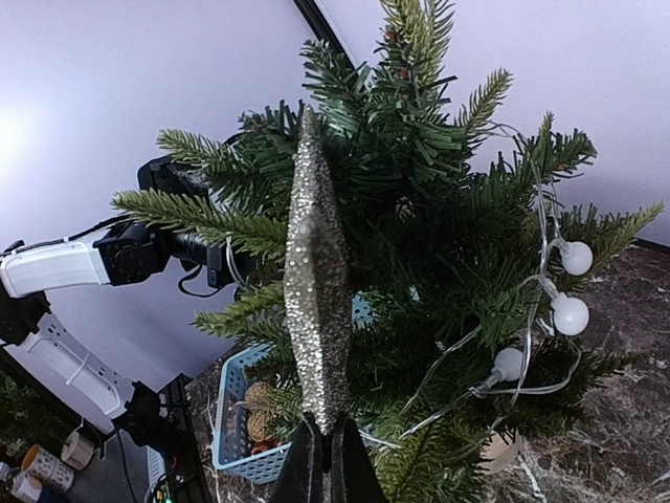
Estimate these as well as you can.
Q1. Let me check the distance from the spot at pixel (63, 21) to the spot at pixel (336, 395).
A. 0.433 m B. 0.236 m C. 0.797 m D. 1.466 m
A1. C

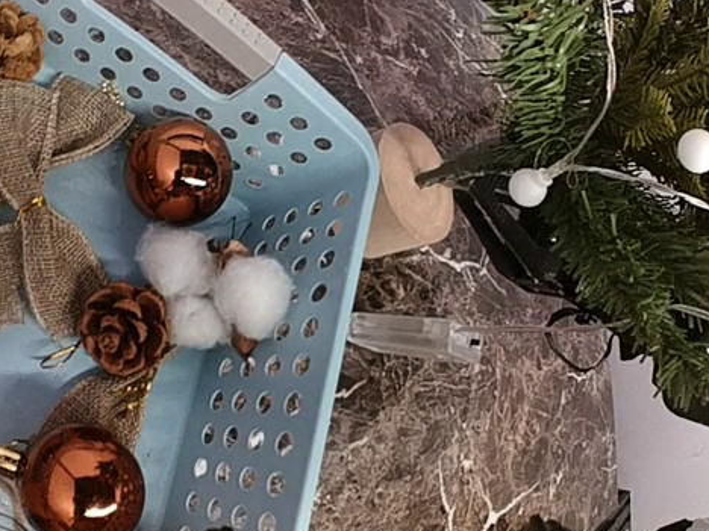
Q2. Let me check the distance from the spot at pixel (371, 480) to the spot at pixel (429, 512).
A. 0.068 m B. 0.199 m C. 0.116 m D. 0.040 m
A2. A

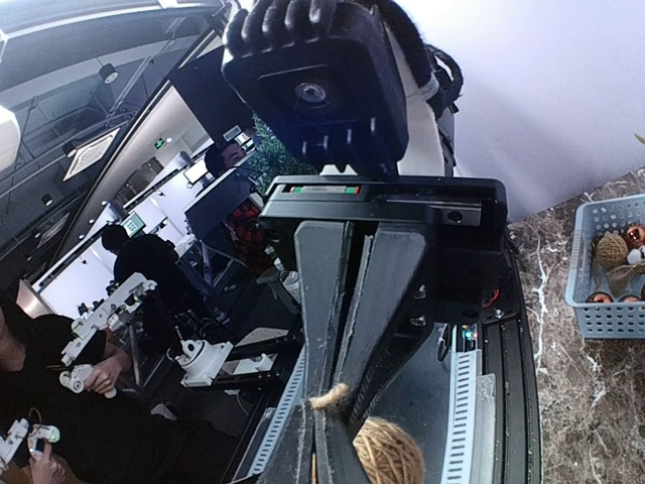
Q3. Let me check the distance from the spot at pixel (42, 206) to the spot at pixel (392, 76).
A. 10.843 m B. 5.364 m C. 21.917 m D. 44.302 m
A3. B

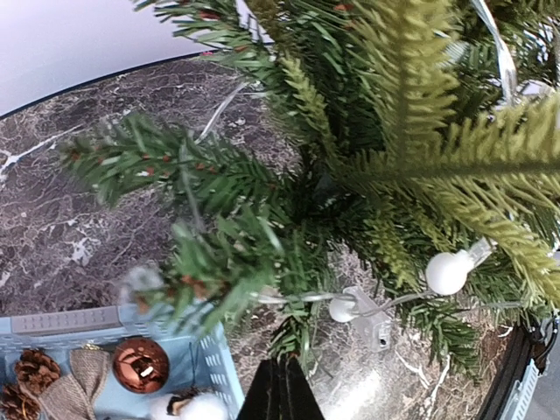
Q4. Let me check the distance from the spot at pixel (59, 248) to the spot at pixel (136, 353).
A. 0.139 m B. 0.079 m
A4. A

